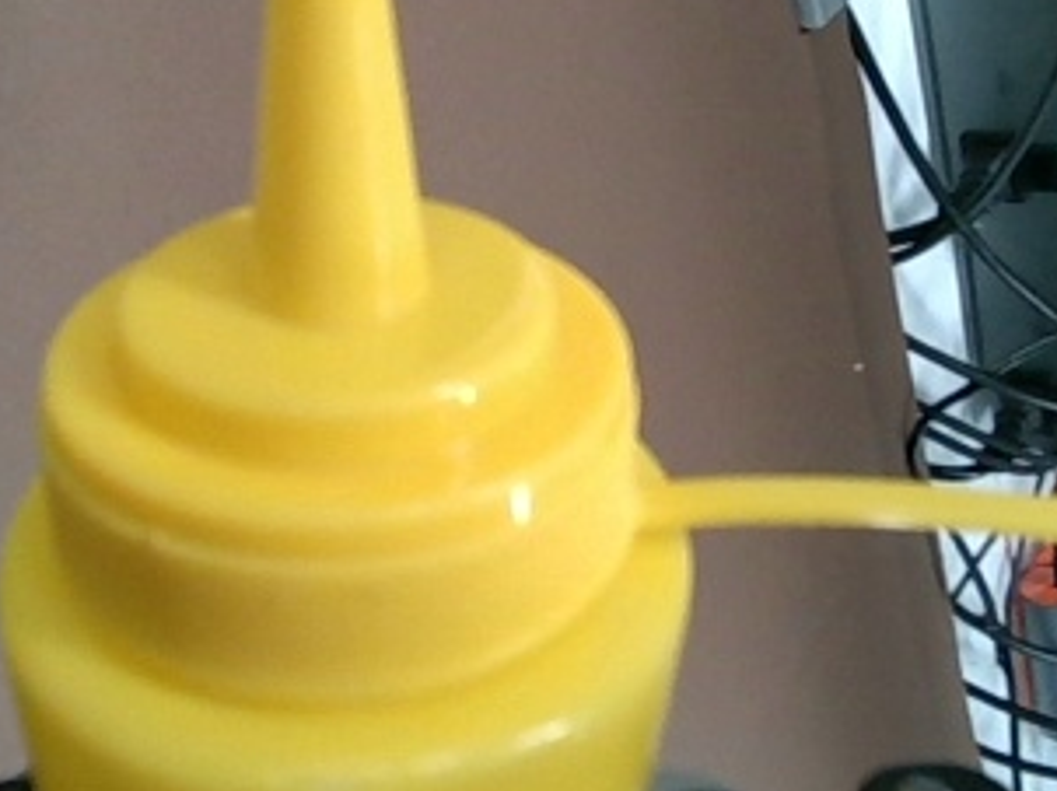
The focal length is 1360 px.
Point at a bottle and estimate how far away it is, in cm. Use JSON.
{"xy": [344, 607], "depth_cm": 7.9}
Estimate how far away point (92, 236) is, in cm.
23.0
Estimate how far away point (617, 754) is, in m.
0.091
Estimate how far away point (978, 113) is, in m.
0.536
